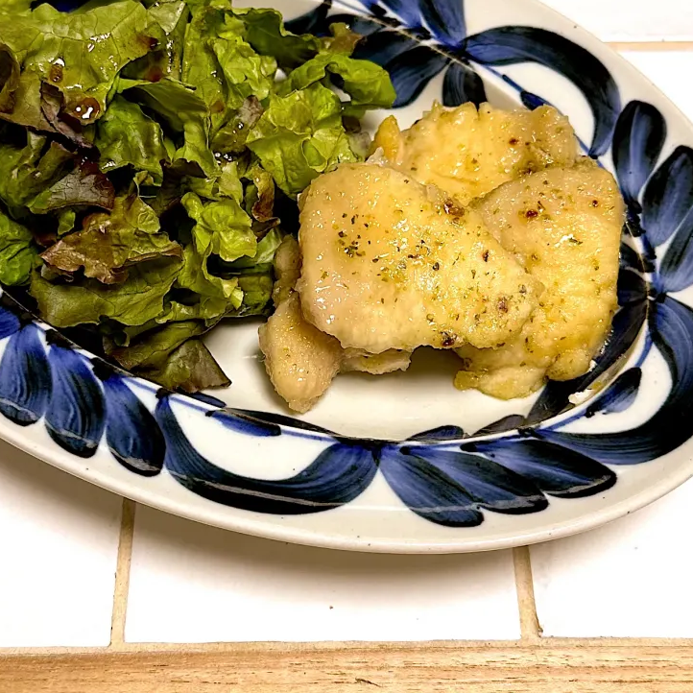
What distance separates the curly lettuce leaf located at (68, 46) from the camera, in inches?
~17.2 in.

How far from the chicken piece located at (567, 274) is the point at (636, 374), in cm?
~3.5 cm.

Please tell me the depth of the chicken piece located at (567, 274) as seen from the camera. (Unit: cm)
~44.5 cm.

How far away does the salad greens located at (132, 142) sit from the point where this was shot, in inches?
~17.2 in.

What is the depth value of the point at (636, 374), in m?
~0.434 m.

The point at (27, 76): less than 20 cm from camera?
No.

